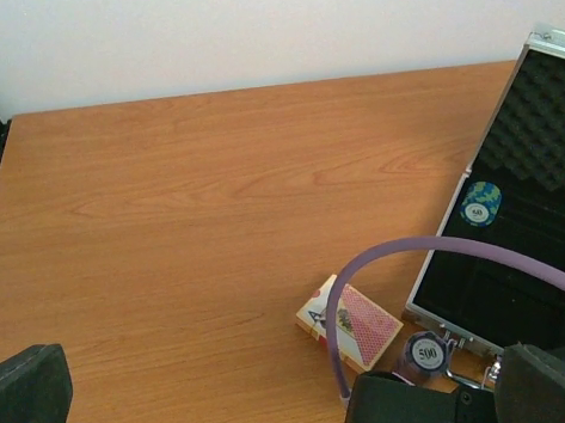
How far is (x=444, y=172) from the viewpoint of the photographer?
624mm

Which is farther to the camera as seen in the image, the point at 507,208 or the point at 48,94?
the point at 48,94

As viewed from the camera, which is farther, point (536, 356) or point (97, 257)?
point (97, 257)

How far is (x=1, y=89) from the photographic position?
0.662m

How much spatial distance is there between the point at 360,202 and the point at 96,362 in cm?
35.2

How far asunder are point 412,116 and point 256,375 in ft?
1.428

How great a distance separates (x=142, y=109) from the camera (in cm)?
69.6

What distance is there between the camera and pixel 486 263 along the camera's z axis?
52.3 centimetres

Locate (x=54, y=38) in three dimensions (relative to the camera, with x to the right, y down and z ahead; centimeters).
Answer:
(-30.5, -23.1, 61.5)

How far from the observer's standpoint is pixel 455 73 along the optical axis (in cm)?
74.9

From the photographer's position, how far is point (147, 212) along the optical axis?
1.912ft

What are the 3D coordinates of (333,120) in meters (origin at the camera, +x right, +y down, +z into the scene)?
(0.075, -0.134, 0.682)

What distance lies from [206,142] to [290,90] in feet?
0.545

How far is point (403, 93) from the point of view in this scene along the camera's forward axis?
0.718 m

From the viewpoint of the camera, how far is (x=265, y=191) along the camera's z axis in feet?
1.979

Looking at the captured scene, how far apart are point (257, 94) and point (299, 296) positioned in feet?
1.123

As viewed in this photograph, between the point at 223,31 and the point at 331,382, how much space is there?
0.478 meters

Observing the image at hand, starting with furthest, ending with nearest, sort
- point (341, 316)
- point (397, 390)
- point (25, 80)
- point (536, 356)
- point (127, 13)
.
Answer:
point (25, 80), point (127, 13), point (341, 316), point (397, 390), point (536, 356)

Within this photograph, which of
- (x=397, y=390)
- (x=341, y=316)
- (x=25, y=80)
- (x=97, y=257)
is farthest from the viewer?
(x=25, y=80)

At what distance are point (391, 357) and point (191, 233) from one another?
267 millimetres

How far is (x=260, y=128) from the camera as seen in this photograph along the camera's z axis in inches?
26.44

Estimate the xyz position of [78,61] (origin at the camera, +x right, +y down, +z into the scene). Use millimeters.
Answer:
(-287, -210, 647)
